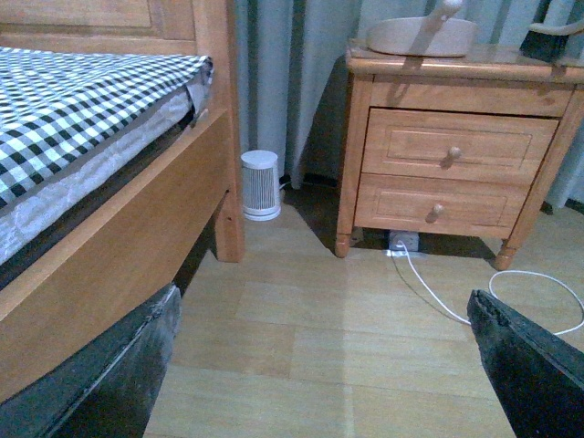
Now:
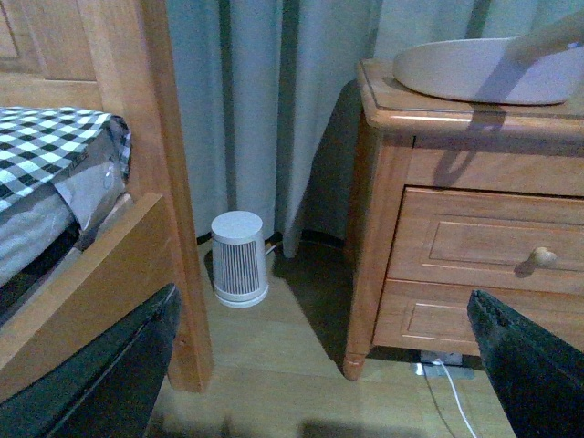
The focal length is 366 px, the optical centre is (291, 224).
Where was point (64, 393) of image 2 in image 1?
on the gripper
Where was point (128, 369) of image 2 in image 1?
on the gripper
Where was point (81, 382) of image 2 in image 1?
on the gripper
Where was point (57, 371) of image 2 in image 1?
on the gripper
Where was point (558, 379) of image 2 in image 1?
on the gripper
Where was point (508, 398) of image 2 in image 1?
on the gripper
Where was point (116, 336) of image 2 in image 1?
on the gripper
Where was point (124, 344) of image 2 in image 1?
on the gripper
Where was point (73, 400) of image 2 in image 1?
on the gripper
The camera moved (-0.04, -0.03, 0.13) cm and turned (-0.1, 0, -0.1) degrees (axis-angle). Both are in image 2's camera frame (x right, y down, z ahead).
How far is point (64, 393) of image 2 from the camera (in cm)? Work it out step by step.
Match in image 1: it moves with the camera, so can't triangulate
Depth by eye ≈ 6.3 cm
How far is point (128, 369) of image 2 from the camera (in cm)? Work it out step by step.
Match in image 1: it moves with the camera, so can't triangulate
Depth by eye ≈ 7.5 cm
